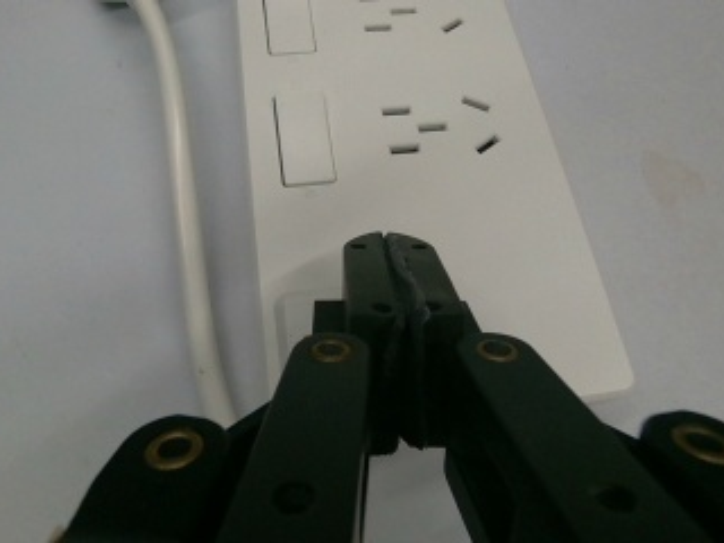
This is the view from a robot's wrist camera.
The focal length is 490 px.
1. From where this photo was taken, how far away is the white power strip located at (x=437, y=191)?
12.9 cm
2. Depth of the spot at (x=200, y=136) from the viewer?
15.8 cm
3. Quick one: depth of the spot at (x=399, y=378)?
8.2 cm
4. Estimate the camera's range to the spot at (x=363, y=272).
8.9 cm
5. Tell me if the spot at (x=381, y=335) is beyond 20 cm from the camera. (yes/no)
no
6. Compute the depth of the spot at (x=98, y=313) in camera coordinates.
13.4 cm
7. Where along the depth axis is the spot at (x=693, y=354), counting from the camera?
14.5 cm
